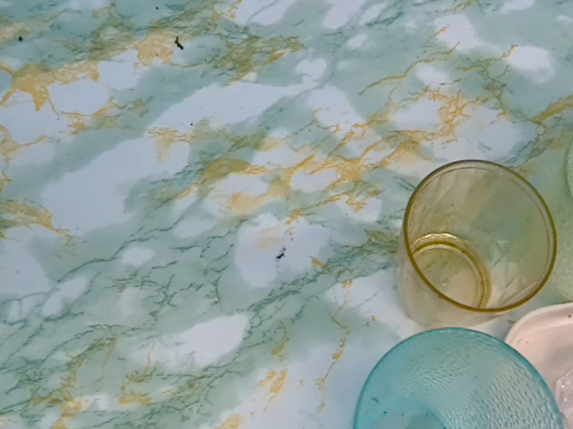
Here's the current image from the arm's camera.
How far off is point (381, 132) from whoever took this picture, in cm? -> 39.1 cm
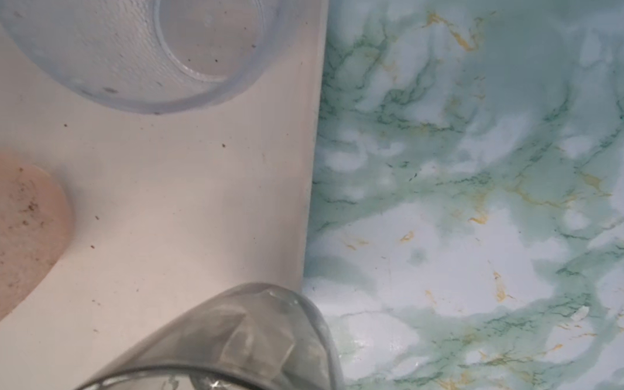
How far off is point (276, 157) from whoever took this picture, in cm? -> 18.6 cm
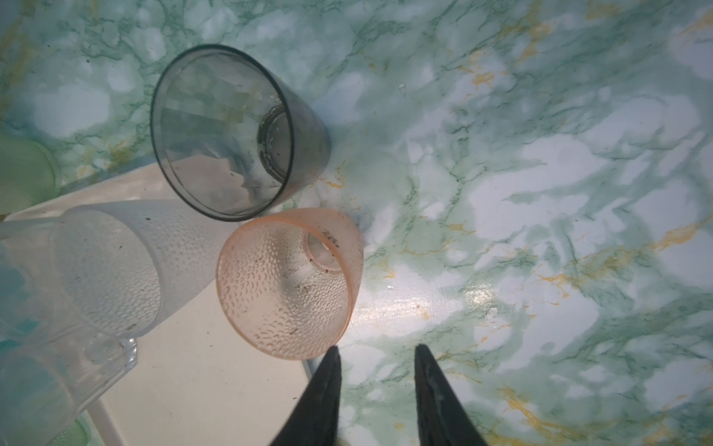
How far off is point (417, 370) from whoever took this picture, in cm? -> 8.9 cm
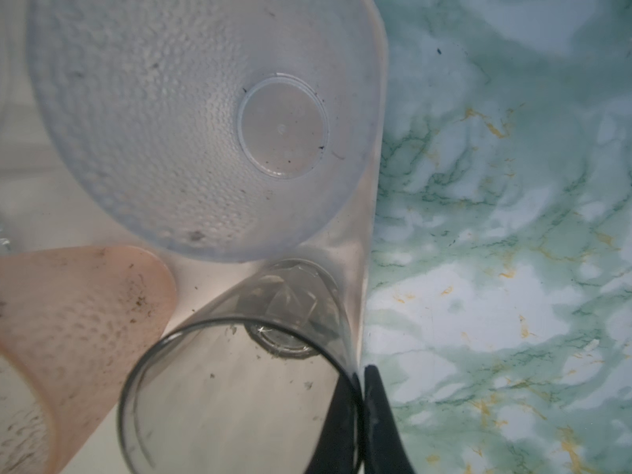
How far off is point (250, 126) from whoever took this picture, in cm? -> 13.6 cm
